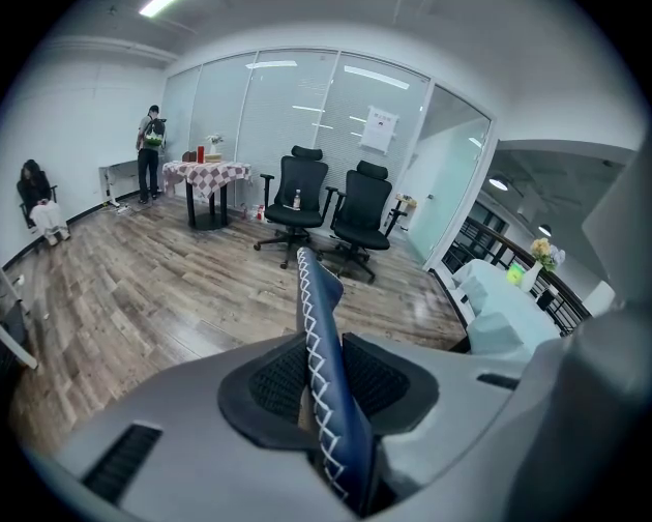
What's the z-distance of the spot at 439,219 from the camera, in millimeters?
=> Roughly 2009 millimeters.
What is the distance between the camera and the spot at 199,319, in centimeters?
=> Looks like 78.4 centimeters.
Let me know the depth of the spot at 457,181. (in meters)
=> Roughly 1.668 meters from the viewpoint.
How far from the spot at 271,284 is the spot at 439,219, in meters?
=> Just about 2.427 meters.
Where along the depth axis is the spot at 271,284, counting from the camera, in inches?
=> Close to 47.1 inches.
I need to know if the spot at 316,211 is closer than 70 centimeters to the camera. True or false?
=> false
